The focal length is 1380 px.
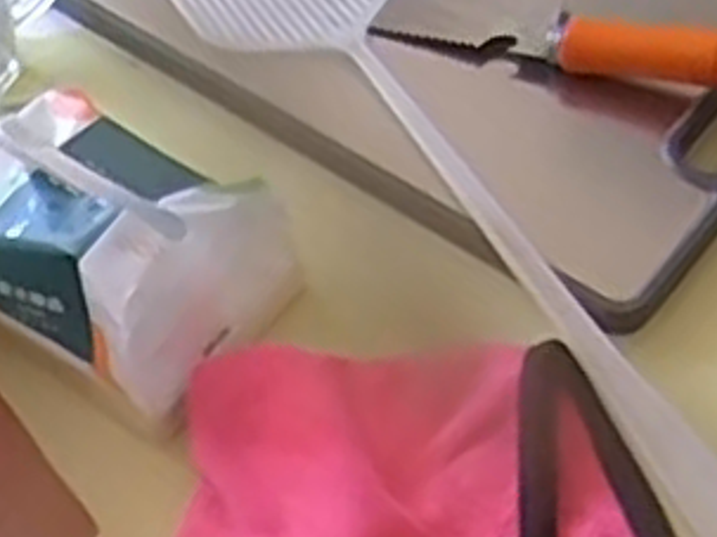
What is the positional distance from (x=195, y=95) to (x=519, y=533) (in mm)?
258

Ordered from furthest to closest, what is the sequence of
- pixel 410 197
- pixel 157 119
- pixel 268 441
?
1. pixel 157 119
2. pixel 410 197
3. pixel 268 441

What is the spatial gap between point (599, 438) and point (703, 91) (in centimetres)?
15.9

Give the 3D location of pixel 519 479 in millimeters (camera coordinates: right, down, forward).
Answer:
(55, 71, 474)

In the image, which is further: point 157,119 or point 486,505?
point 157,119

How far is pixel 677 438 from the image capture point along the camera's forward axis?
0.48 meters

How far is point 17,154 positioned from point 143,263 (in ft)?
0.27

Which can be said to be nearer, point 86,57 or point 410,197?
point 410,197

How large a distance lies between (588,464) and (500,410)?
0.117 ft

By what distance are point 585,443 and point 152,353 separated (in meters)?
0.16

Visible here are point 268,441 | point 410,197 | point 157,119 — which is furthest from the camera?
point 157,119

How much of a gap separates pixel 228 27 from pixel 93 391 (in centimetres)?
18.9

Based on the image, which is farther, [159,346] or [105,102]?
[105,102]

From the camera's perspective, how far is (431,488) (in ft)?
1.58

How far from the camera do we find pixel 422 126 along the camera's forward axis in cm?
56.3

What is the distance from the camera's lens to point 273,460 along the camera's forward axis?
0.47 metres

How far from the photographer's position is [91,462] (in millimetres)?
521

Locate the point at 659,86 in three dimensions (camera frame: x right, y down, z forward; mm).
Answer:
(124, -75, 568)

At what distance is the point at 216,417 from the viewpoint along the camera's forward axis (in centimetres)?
48.8

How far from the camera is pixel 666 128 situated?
590mm

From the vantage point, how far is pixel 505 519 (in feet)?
1.55

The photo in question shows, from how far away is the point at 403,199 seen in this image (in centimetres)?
55.7

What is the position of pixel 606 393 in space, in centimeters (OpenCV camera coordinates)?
(8.9, 4.5, 49.8)
